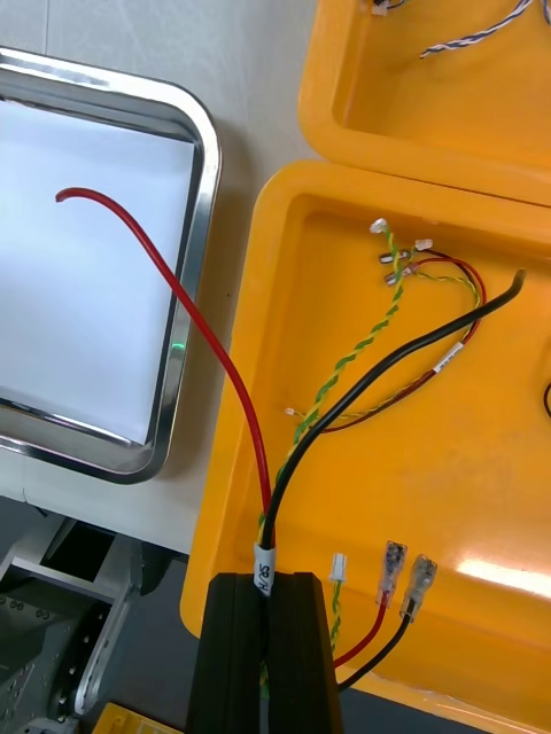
1. Is point [490, 185] further away from the camera than the yellow bin at pixel [460, 460]? Yes or no?
no
2. Which of point [471, 239] or point [506, 372] is the shorter distance from the camera?
point [471, 239]
3. Tell me the distance from the camera to point [71, 172].
294 mm
4. Is the camera more than 700 mm away from point [460, 365]? Yes or no?
no
5. how far is point [471, 239] from the yellow bin at pixel [460, 460] in real life
148 mm
6. Looking at this photo, what's the depth of point [405, 473]?
316 mm
7. Kindly provide the distance between point [69, 455] and point [490, 185].
307 mm
8. How distant is point [405, 473] from point [460, 365]?
85 mm
